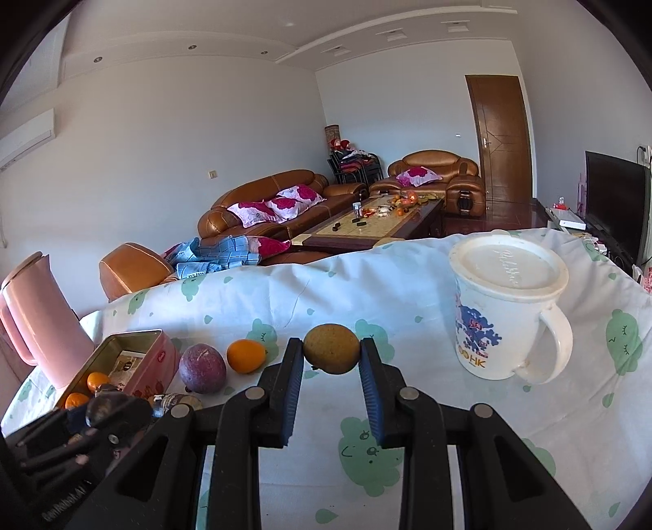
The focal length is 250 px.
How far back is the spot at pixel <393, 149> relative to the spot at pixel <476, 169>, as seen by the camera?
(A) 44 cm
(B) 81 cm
(B)
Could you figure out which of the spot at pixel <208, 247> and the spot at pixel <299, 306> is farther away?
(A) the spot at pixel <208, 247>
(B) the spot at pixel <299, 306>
(A)
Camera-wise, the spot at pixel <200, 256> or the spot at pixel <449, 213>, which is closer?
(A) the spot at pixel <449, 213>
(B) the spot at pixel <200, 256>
(B)
